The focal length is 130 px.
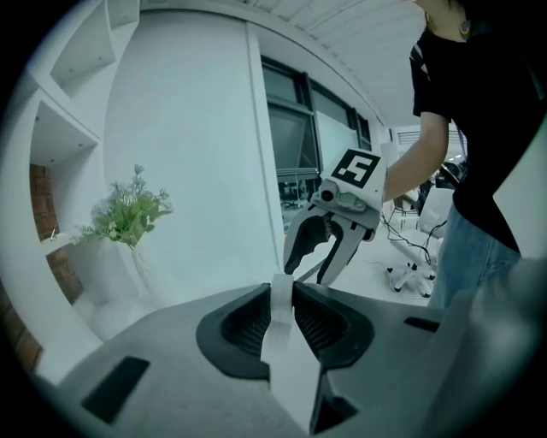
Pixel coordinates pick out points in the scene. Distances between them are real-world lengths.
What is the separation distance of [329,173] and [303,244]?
0.364 ft

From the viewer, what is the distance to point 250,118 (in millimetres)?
717

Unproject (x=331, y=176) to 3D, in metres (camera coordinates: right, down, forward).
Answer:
(0.074, -0.058, 0.164)

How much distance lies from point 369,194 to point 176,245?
80.0 centimetres

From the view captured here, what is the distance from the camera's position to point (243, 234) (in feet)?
2.66

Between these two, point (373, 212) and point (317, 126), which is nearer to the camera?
point (373, 212)

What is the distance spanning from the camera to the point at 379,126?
270.2cm

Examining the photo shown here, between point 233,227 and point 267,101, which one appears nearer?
point 233,227

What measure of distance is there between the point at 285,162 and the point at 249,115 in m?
0.79

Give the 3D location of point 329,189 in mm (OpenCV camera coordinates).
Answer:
(70, -40, 162)

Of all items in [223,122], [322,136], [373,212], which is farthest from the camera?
[322,136]

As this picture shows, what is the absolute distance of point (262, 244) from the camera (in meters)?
0.92

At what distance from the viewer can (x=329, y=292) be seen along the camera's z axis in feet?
0.27

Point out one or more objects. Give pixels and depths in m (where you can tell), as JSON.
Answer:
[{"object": "tape measure", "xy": [281, 307]}, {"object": "marker cube", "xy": [355, 168], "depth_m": 0.145}, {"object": "dark-framed windows", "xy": [295, 146]}]

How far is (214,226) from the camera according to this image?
69.1 cm

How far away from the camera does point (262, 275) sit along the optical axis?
95.0 cm

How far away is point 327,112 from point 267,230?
2243mm

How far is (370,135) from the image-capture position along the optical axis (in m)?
2.81
